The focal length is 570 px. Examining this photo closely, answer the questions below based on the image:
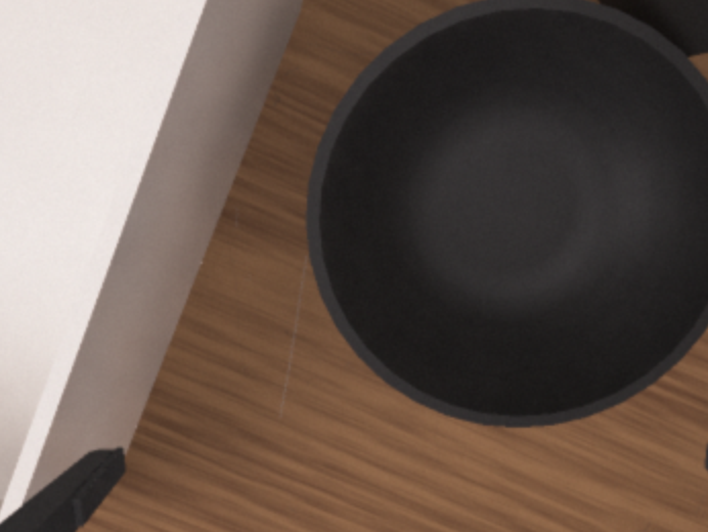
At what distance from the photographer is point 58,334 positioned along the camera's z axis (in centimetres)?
17.6

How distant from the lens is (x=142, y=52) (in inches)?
5.98

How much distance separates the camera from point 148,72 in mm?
153

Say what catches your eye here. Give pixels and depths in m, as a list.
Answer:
- bowl (526,209): 0.151 m

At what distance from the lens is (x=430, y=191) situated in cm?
15.2

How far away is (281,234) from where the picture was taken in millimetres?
164

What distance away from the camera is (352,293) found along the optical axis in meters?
0.14
